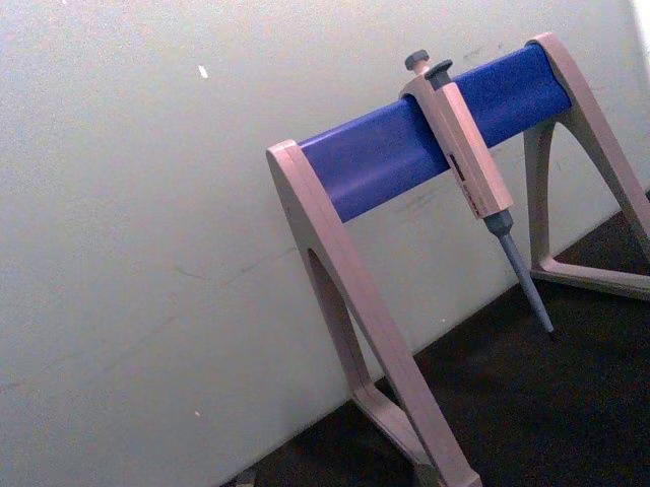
Operator: Tell me how far into the scene the spot at pixel (219, 92) sits, measured from the camera. Report lengths in cm.
Robot: I'd say 38.3 cm.
Operator: What's the distance to the spot at pixel (106, 362) from the camera position (cm)?
Robot: Estimated at 38.1 cm.
Operator: What is the direct line distance between the spot at pixel (47, 257) and the spot at pixel (324, 99) (cm)?
Robot: That's roughly 30.3 cm.
Operator: the spot at pixel (47, 257) or the spot at pixel (324, 99) nearer to camera
Robot: Looks like the spot at pixel (47, 257).
